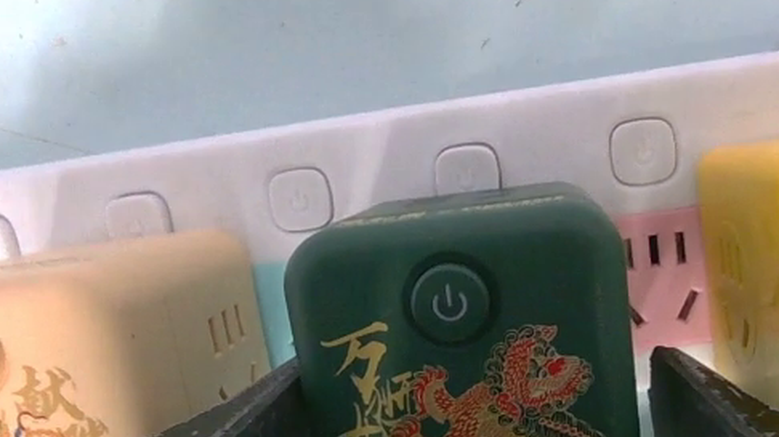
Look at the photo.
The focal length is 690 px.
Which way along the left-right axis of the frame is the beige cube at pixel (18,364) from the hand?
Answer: Left.
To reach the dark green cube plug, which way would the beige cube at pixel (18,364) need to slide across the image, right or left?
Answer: Right.
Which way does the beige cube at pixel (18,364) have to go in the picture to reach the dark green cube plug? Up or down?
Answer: Up.
